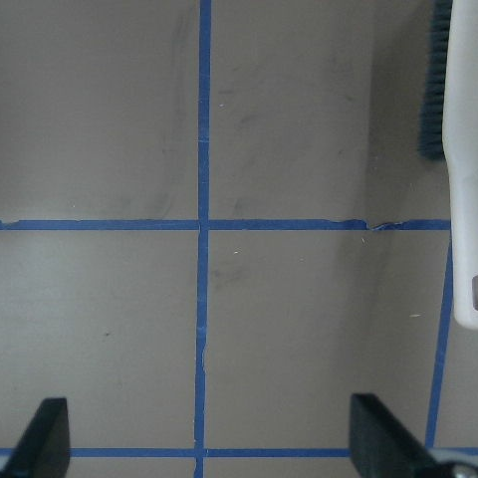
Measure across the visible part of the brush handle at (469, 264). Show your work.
True span: about 12.4 cm
Opposite edges: (467, 171), (472, 328)
Span in the image = sqrt((472 - 467)^2 + (328 - 171)^2) = 157 px
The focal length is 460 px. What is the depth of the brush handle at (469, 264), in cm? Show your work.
Depth = focal length * true span / span in the image = 460 * 12.4 / 157 = 36.3 cm
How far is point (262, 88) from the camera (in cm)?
41.0
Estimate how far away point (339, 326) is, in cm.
45.2
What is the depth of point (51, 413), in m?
0.13
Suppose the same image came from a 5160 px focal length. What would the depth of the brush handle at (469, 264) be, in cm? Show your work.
Depth = focal length * true span / span in the image = 5160 * 12.4 / 157 = 407.5 cm
